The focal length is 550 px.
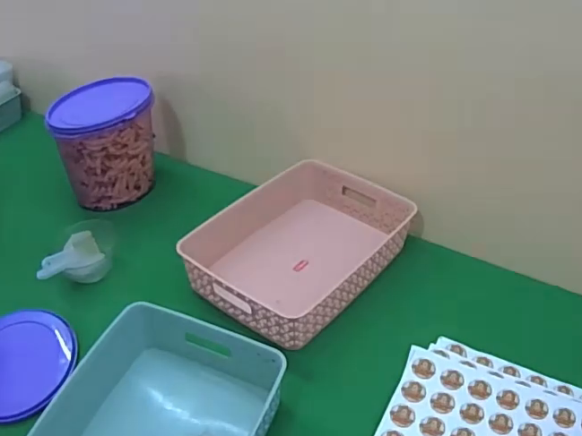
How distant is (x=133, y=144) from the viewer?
3.171 feet

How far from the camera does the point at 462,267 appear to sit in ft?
2.65

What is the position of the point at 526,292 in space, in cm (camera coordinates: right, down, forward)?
(35.1, 10.9, 76.4)

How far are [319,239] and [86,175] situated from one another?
1.467 ft

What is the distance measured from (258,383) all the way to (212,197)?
0.49 metres

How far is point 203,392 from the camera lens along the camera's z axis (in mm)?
627

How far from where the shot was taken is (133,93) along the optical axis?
94.2cm

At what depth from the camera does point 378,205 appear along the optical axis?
0.89 meters

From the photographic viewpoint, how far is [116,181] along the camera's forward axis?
0.98m

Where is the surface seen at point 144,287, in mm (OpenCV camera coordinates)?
(-236, 106, 853)

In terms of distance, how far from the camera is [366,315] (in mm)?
748

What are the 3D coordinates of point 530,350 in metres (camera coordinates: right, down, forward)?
(0.325, 0.180, 0.686)

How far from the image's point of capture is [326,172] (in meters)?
0.93

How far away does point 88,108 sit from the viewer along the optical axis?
0.92 meters
